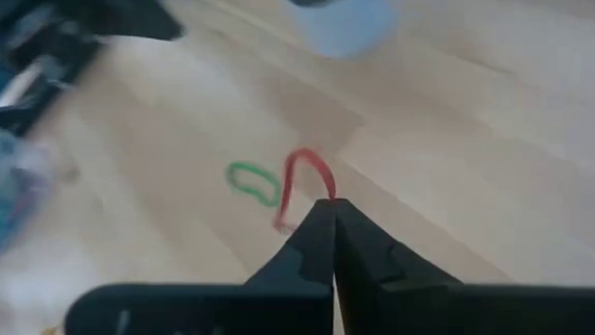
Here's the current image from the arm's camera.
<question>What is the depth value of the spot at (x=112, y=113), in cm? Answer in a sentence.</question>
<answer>Seen from the camera, the spot at (x=112, y=113) lies at a depth of 51.8 cm.</answer>
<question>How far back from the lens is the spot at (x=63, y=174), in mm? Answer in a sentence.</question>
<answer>The estimated depth of the spot at (x=63, y=174) from the camera is 517 mm.</answer>
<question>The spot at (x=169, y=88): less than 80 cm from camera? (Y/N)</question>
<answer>Y</answer>
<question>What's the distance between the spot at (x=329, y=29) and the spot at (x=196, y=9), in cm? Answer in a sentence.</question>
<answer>The distance from the spot at (x=329, y=29) to the spot at (x=196, y=9) is 28.9 cm.</answer>
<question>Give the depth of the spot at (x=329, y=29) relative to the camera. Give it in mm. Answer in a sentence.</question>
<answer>From the viewpoint of this photo, the spot at (x=329, y=29) is 332 mm away.</answer>
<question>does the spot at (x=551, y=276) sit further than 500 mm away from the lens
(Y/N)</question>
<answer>N</answer>
